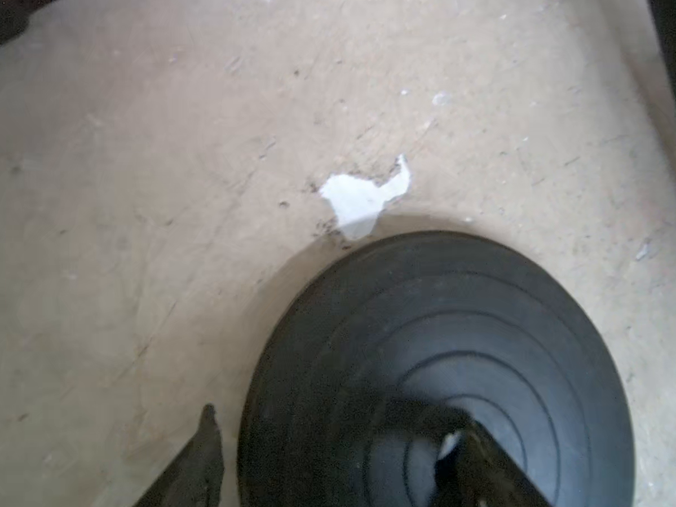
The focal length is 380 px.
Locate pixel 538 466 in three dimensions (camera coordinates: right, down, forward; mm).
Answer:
(50, 49, 95)

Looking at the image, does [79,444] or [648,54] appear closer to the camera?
[79,444]

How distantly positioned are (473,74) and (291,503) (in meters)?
0.130

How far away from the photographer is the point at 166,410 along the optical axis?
0.106m

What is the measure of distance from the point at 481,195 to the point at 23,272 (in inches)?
5.28

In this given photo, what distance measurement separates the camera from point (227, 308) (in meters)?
0.110

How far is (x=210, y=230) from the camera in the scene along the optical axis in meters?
0.111

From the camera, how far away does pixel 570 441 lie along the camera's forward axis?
99 millimetres

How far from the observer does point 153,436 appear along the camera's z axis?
10.5cm

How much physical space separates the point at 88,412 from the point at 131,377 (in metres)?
0.013

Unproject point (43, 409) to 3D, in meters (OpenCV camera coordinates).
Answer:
(-0.077, 0.038, 0.102)

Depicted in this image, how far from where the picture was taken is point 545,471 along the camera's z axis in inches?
3.77

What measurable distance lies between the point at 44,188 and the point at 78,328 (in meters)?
0.037

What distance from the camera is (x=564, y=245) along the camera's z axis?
0.408 feet

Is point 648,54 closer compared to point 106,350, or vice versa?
point 106,350

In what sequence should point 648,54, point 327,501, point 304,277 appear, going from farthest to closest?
1. point 648,54
2. point 304,277
3. point 327,501

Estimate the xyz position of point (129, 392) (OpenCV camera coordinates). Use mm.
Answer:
(-56, 35, 105)

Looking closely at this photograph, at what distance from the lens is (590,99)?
12.9 cm

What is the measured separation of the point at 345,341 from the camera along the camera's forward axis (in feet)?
0.314

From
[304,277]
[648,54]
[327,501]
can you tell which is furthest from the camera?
[648,54]

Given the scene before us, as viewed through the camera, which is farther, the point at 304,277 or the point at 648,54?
the point at 648,54

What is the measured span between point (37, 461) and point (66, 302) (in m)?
0.038

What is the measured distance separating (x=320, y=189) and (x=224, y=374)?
0.057 meters
